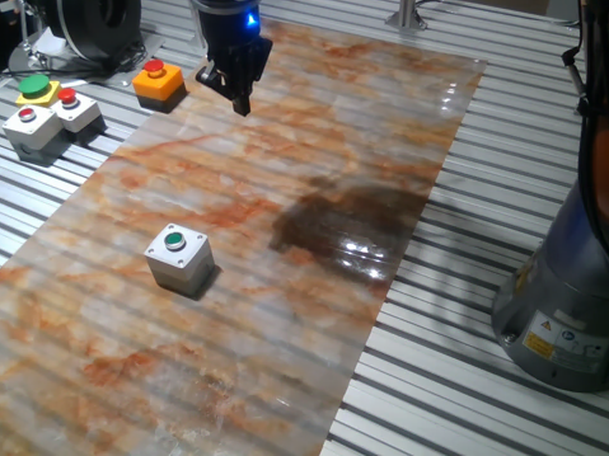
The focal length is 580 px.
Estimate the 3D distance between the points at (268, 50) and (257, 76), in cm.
3.9
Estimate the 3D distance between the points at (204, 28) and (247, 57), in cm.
7.3
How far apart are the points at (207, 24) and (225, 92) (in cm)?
9.3
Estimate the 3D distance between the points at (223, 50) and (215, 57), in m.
0.01
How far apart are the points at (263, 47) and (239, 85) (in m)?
0.06
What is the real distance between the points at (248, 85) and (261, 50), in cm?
5.1
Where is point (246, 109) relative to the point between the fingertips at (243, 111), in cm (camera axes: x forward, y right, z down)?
-1.3, 0.5, 0.1
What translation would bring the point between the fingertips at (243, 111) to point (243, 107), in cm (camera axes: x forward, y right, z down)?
-2.1, 0.3, -0.1
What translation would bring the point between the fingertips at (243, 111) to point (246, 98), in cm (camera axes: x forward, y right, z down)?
-1.8, 0.6, -1.5
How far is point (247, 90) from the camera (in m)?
0.82
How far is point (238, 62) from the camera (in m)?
0.76
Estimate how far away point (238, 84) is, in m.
0.78
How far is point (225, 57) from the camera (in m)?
0.74
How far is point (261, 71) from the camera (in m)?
0.81
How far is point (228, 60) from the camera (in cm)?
75.1
